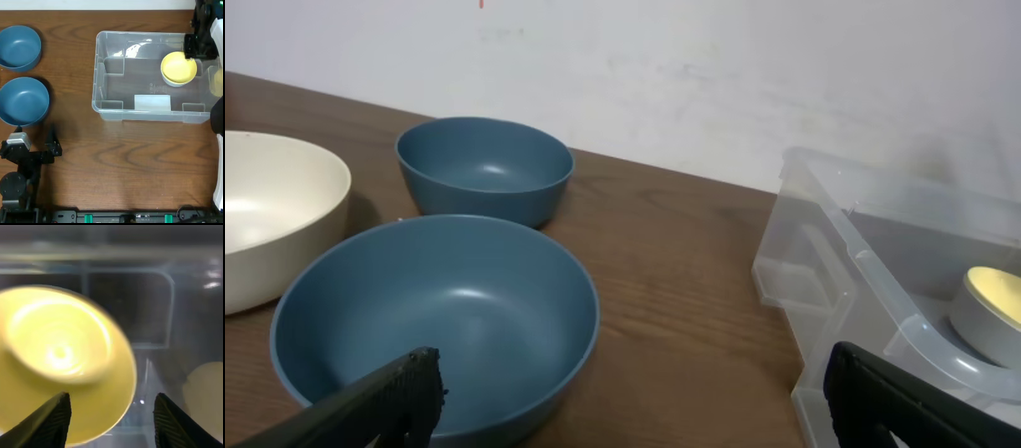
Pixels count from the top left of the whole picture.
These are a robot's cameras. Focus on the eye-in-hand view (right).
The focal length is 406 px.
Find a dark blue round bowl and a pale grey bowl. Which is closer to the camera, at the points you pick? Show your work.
Dark blue round bowl: pixel (438, 324), depth: about 28.6 cm
Pale grey bowl: pixel (971, 336), depth: about 38.8 cm
Compare the depths: 28.6 < 38.8
Closer: dark blue round bowl
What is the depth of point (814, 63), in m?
0.526
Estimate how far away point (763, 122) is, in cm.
57.0
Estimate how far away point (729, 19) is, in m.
0.507
